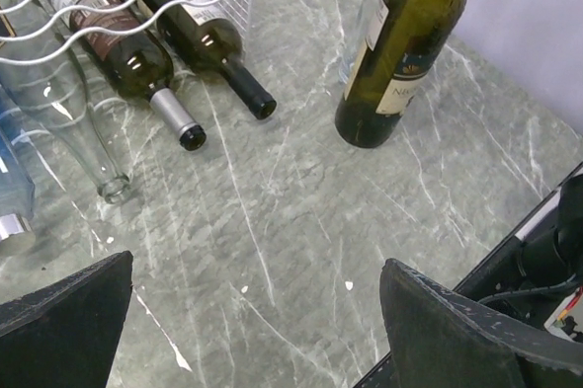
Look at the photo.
If the robot collected items in top-down order as shown in the photo, which of the dark green wine bottle located at [420, 6] or the silver cap located at [10, 235] would be collected earlier?
Answer:
The dark green wine bottle
If a robot used the dark green wine bottle located at [420, 6]'s position as its estimate of where the silver cap located at [10, 235] is, which way would that estimate be off in the image, right or left?
Answer:
Right
If a pan meant to centre the silver cap located at [10, 235] went the right way but far too far, which edge of the view would the silver cap located at [10, 235] drift toward, left or right?
Answer:
Right
Suppose I mirror this picture across its vertical axis. Would the dark green wine bottle located at [420, 6] then appear on the right or left?
Answer:
Left
